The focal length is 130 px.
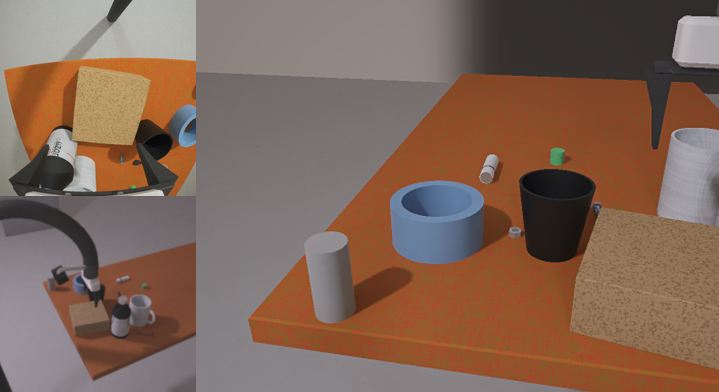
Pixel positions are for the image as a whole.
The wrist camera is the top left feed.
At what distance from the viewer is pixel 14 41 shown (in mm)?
1010

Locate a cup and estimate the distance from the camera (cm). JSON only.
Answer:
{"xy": [156, 142], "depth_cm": 27.7}

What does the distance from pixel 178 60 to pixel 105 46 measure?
0.91 m

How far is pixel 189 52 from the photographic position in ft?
3.67

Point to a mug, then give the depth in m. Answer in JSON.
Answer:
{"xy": [83, 175], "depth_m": 0.259}

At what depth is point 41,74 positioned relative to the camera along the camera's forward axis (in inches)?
9.88

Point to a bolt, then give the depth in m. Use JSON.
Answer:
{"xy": [122, 159], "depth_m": 0.320}

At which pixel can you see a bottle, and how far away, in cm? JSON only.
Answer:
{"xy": [59, 159], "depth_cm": 19.1}

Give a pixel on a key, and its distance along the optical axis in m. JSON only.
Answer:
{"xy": [136, 162], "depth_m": 0.337}

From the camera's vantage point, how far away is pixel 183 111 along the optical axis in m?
0.28

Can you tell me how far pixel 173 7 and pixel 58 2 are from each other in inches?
43.42

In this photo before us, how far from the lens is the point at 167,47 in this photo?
1103 mm

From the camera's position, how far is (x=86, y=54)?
3.610 feet

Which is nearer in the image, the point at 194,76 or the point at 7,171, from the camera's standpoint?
the point at 194,76

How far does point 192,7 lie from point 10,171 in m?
3.25

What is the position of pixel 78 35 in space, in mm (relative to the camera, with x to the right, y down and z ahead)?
(-167, -533, 1043)

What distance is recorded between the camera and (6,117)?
1253 mm

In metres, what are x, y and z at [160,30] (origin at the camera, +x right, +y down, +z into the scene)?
(0.589, -0.633, 1.048)

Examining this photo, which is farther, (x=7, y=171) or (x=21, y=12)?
(x=7, y=171)

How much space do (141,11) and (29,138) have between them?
1.26m

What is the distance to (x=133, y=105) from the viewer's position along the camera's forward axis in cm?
22.2

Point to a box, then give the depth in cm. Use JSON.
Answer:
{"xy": [108, 105], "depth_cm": 22.0}
